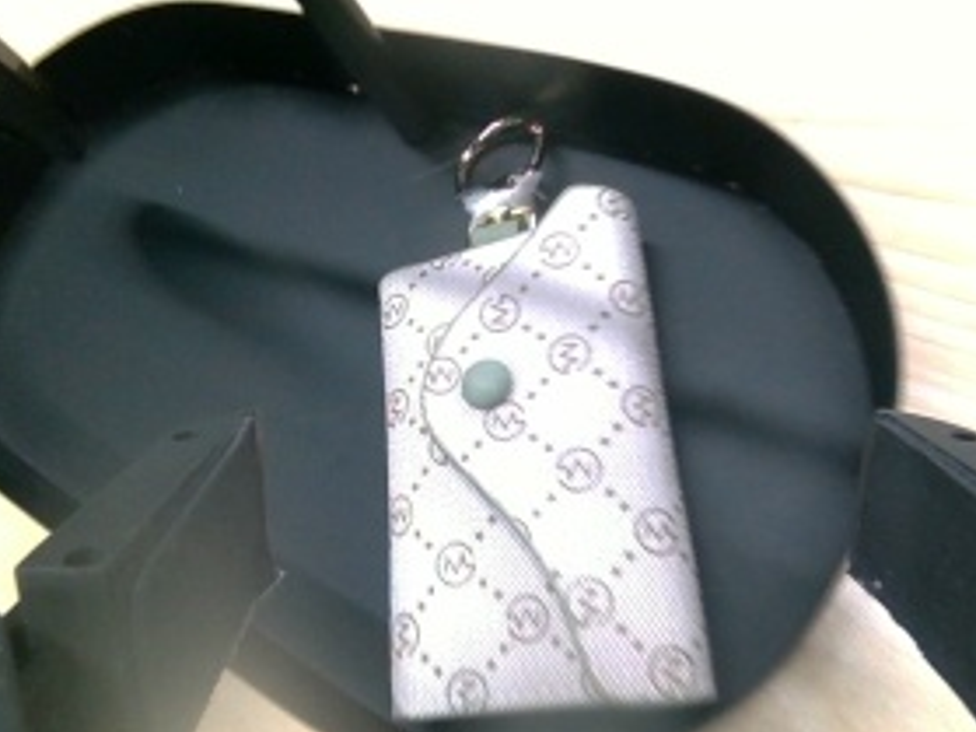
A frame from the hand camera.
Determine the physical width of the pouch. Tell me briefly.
Maybe 5.9cm.
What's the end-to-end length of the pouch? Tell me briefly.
That's around 9.5cm.
